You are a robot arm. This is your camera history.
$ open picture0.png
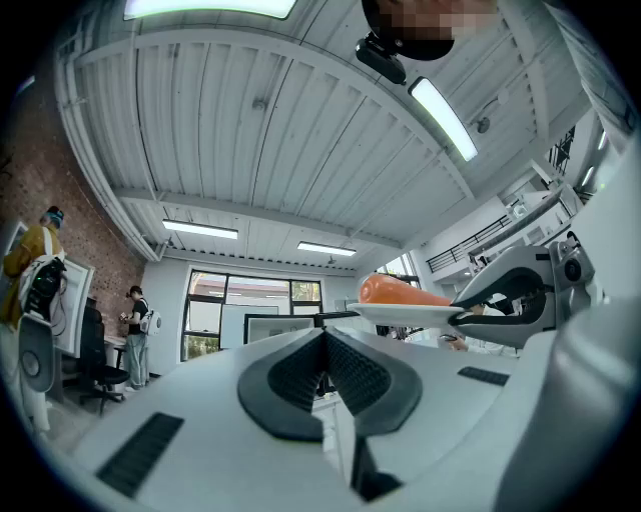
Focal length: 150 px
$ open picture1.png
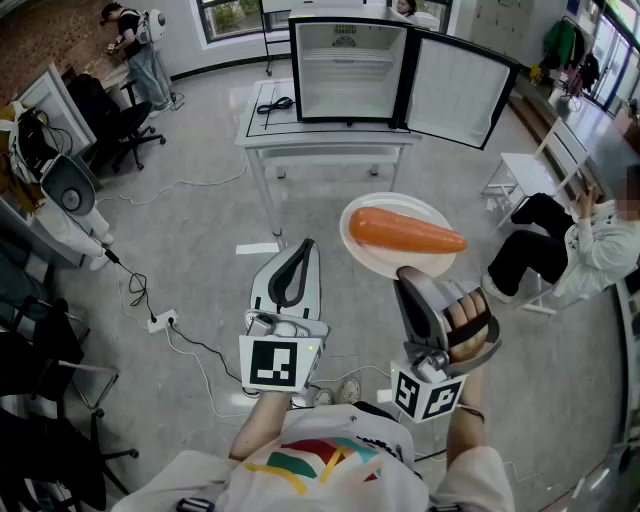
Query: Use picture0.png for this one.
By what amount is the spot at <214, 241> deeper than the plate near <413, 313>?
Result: 2.66 meters
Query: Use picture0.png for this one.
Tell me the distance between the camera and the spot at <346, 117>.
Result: 1.18 meters
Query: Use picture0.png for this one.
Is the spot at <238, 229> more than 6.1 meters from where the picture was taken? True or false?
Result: False
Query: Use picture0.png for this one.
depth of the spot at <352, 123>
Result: 1.24 meters
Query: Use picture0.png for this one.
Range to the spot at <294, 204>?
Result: 2.19 meters
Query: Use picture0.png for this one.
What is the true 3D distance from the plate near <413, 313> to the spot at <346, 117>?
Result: 1.79 meters
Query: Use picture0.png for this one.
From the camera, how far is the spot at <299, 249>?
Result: 3.45 meters
